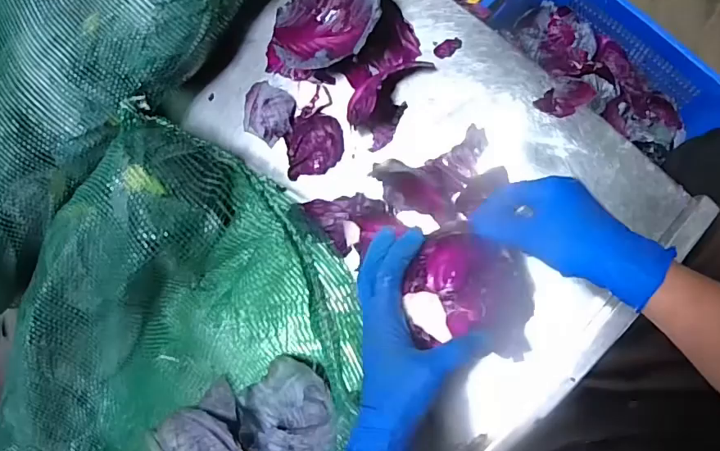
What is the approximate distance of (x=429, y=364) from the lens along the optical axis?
35.8cm

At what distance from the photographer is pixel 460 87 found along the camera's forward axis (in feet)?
1.617

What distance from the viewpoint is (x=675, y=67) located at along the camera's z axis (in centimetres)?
97.7

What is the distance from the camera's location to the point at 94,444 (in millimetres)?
482

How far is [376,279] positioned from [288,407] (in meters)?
0.224

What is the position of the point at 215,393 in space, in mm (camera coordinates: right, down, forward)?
(-173, 184, 538)

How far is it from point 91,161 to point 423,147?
0.373 meters

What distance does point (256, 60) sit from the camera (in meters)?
0.571

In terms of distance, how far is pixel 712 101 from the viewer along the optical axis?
3.073 ft

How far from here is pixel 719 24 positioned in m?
1.159

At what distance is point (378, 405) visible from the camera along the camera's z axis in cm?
36.4

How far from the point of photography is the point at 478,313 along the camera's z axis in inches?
14.53

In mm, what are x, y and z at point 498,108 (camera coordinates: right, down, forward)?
(134, -117, 478)

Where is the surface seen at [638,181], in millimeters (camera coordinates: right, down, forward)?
(267, -43, 435)

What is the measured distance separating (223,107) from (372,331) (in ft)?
1.087
